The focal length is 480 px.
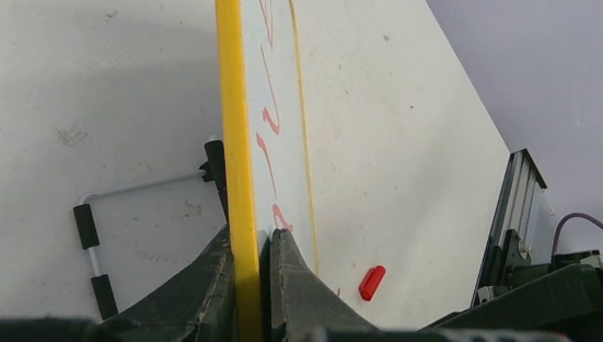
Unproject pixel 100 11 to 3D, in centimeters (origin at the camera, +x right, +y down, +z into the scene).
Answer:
(-14.4, -11.4, 33.2)

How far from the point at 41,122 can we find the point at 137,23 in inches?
4.50

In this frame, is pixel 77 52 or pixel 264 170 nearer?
pixel 264 170

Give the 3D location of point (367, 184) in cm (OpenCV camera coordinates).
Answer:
(7.0, 1.5, 51.4)

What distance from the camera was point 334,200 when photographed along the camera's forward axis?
0.466m

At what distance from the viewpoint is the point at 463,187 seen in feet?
2.238

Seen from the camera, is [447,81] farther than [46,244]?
Yes

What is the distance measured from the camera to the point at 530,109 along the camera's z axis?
83.9 cm

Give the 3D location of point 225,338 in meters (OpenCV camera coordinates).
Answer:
(-0.014, 0.030, 0.085)

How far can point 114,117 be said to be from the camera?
0.317m

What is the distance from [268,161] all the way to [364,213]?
0.361 m

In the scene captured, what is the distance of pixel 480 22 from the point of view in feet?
2.598

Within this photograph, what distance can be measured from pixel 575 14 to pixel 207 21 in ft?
1.955

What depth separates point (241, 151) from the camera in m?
0.117

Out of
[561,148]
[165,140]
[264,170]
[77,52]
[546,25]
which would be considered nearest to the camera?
[264,170]

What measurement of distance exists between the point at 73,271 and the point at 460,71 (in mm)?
683

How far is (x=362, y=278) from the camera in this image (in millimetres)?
465

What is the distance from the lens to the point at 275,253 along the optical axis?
11.4 centimetres

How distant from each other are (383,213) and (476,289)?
210 mm

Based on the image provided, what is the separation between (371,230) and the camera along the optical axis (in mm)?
497

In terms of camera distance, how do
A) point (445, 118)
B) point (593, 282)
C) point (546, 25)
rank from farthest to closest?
point (546, 25)
point (445, 118)
point (593, 282)

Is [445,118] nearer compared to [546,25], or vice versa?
[445,118]

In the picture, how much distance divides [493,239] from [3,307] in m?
0.642
